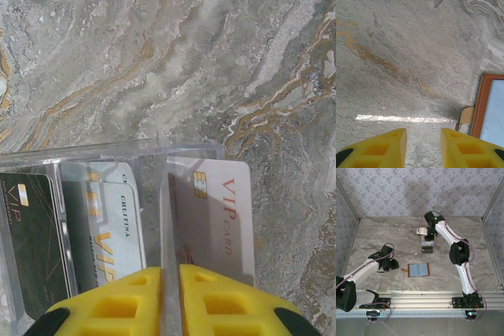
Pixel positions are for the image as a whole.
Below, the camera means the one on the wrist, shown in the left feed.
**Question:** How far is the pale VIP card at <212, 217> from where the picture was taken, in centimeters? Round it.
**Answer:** It's 10 cm away.

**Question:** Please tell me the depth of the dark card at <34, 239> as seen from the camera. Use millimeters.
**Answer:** The dark card at <34, 239> sits about 135 mm away.

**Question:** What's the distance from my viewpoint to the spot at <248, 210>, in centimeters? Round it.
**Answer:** About 9 cm from the camera.

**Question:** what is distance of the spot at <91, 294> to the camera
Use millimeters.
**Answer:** It's 67 mm away.

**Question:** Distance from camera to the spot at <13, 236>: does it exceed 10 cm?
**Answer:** yes

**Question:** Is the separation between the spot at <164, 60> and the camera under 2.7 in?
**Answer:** no

